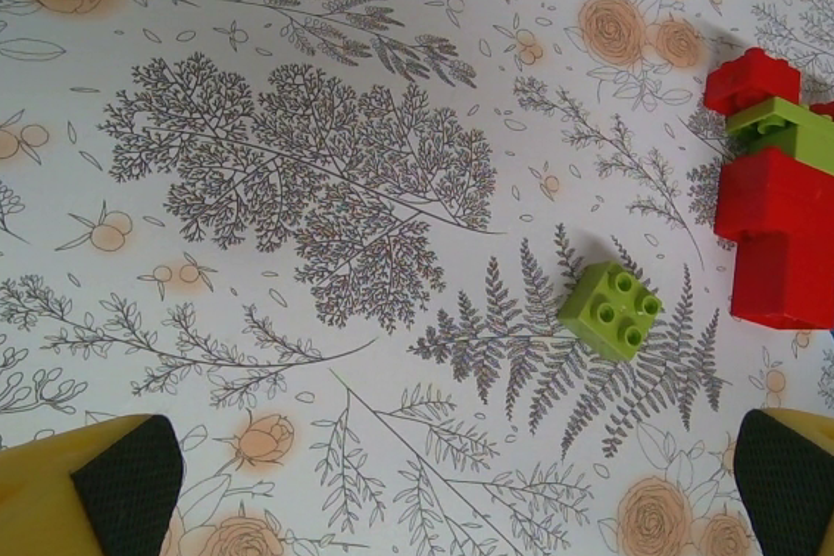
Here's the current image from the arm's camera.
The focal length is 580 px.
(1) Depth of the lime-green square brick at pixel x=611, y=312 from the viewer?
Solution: 24.3 centimeters
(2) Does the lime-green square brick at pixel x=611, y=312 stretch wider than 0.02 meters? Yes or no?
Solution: yes
